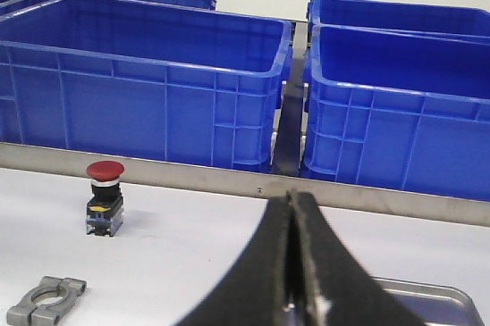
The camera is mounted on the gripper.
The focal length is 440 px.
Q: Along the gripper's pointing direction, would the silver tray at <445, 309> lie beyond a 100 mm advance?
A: Yes.
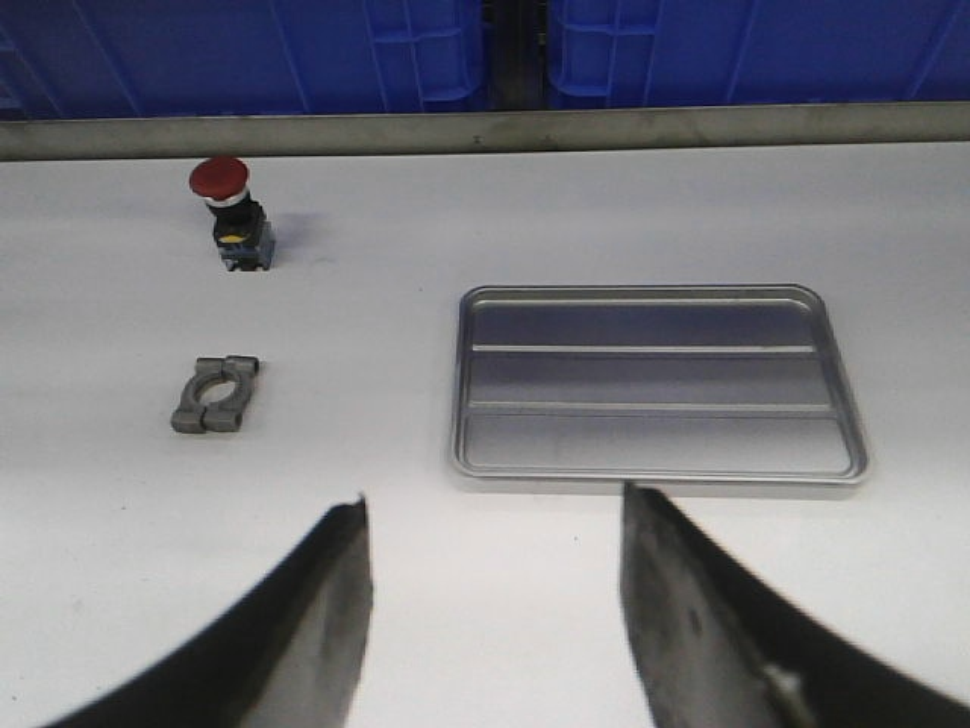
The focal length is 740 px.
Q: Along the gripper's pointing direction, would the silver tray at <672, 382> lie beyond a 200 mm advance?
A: Yes.
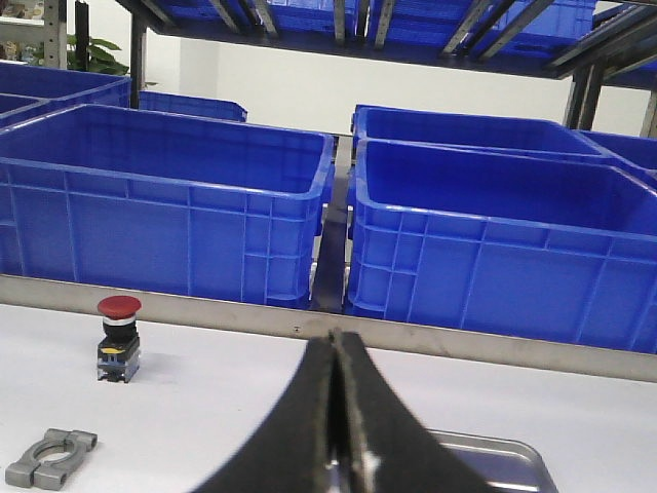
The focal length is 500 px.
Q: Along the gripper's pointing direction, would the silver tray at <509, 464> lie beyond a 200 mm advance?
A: Yes.
